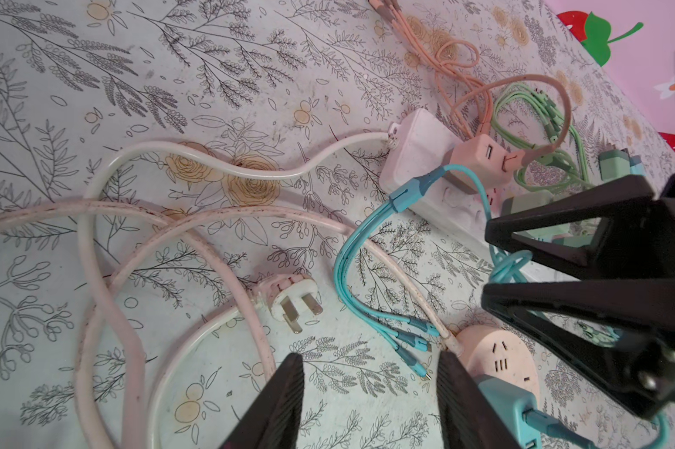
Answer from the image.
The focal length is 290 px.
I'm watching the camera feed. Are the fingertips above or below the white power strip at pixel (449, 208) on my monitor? Below.
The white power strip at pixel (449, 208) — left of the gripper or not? Nope.
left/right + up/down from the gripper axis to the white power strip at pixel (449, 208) 7.3 cm right; 3.6 cm down.
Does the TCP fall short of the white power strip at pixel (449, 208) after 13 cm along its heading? Yep.
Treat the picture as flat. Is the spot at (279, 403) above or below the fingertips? Below.
